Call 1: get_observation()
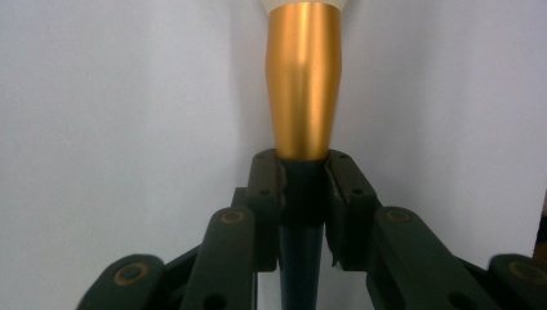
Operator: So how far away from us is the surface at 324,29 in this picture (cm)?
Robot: roughly 7.7 cm
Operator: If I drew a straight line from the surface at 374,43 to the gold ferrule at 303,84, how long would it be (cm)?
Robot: roughly 5.0 cm
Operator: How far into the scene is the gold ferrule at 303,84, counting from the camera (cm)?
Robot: roughly 7.9 cm
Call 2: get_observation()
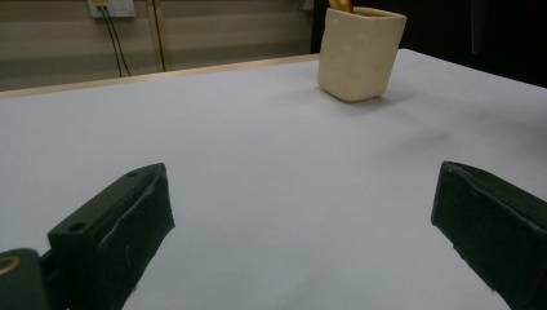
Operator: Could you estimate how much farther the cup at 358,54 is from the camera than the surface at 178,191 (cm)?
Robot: roughly 12.0 cm
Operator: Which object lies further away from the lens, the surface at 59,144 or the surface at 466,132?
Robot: the surface at 466,132
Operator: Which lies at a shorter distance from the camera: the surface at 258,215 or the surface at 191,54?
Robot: the surface at 258,215
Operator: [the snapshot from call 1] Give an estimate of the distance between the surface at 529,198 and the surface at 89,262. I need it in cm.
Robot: roughly 18.6 cm
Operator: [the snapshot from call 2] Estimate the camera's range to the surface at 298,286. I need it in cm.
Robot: roughly 16.4 cm
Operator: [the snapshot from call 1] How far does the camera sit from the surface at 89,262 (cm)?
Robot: roughly 11.0 cm
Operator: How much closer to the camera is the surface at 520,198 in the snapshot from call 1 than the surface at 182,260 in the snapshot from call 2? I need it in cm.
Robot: 5.2 cm
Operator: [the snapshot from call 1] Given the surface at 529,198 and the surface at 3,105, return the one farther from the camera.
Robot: the surface at 529,198
